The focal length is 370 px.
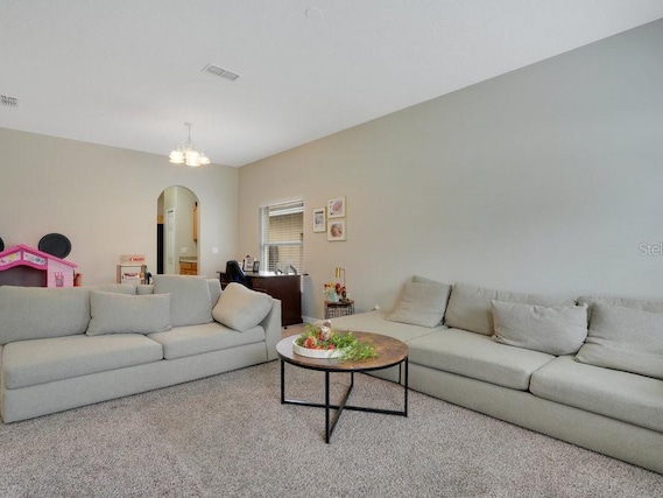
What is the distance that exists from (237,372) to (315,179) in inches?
118

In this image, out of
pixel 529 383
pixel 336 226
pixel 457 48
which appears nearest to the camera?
pixel 529 383

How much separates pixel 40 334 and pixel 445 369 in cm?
318

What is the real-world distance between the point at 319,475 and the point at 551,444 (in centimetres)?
140

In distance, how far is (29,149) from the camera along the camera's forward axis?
5068 millimetres

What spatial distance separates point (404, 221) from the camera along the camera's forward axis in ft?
13.8

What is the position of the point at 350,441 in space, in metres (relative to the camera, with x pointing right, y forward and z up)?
(0.11, 2.19, -1.15)

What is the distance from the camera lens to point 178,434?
229 centimetres

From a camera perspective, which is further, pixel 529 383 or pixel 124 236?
pixel 124 236

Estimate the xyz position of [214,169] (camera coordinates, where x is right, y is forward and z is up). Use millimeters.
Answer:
(-2165, 6837, 1475)

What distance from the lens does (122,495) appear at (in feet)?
5.69

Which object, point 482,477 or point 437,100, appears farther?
point 437,100

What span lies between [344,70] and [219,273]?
424 centimetres

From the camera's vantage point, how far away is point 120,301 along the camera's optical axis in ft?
10.4

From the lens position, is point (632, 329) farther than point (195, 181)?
No

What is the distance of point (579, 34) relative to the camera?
2719mm

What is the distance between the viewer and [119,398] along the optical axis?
2.80 meters

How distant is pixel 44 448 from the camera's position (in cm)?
212

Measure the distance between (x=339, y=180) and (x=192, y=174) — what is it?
3.04 metres

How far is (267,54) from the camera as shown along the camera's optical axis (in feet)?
9.93

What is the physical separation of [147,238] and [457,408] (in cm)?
541

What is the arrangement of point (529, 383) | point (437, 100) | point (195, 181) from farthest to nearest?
point (195, 181) > point (437, 100) > point (529, 383)

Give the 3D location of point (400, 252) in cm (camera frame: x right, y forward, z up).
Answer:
(80, 424, -4)
